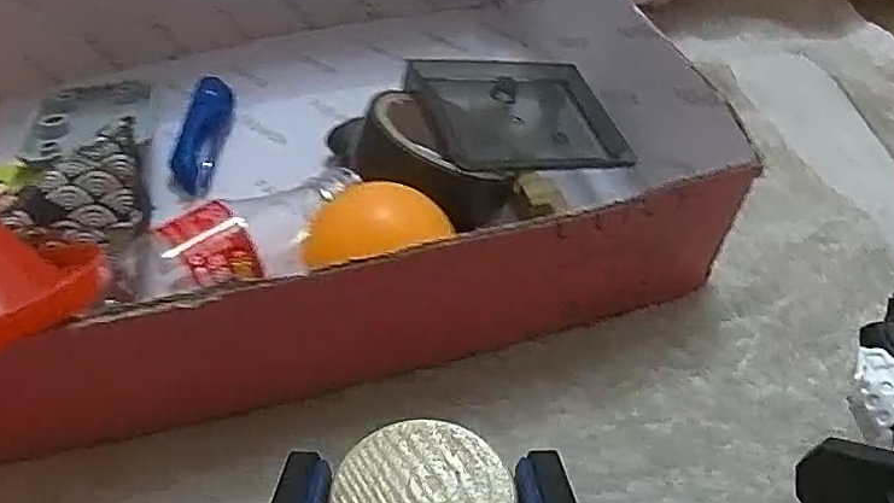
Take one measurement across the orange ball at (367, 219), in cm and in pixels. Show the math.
Real size ~ 3.3 cm
Edges: (307, 232), (436, 205)
Size in the image = sqrt((436 - 307)**2 + (232 - 205)**2) = 132 px
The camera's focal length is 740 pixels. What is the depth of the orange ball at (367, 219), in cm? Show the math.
Depth = focal length * real size / size in the image = 740 * 3.3 / 132 = 18.5 cm
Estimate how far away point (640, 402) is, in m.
0.187
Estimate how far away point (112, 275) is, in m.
0.171
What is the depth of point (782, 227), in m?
0.236
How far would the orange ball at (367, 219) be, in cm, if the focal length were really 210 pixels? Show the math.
Depth = focal length * real size / size in the image = 210 * 3.3 / 132 = 5.2 cm
